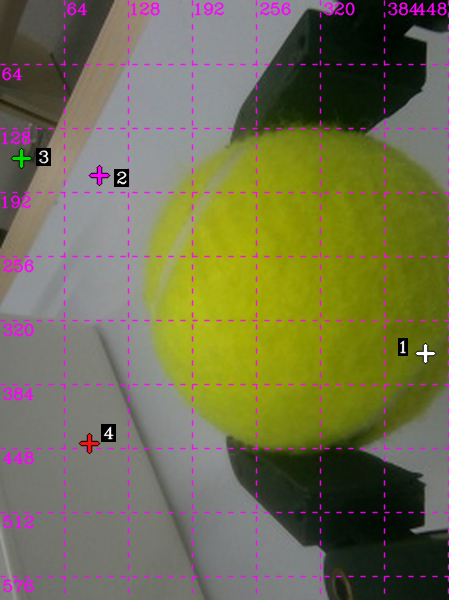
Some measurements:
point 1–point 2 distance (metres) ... 0.304
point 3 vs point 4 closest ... point 4
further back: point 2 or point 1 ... point 2
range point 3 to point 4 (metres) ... 2.301
